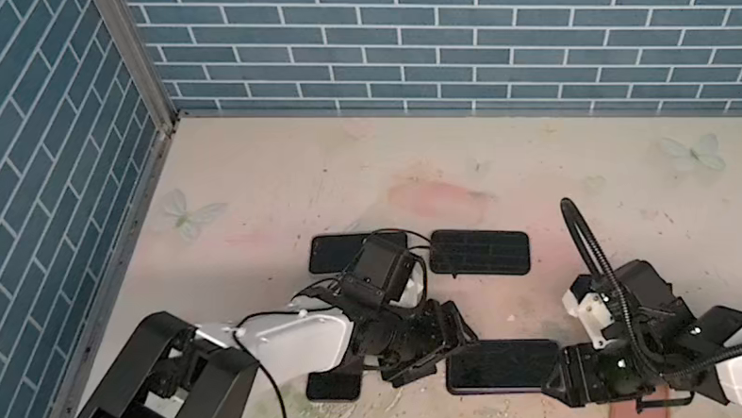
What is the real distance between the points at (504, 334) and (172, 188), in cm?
59.7
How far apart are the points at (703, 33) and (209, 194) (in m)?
0.849
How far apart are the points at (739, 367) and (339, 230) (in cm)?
65.4
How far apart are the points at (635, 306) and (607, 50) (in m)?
0.583
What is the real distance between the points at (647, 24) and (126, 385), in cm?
92.3
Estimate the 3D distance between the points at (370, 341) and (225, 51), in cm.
67.2
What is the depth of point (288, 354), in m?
0.579
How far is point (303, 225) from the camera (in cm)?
108.5
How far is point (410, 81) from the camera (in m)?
1.220
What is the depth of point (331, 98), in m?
1.261
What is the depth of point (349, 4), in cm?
109.6
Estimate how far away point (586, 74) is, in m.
1.212
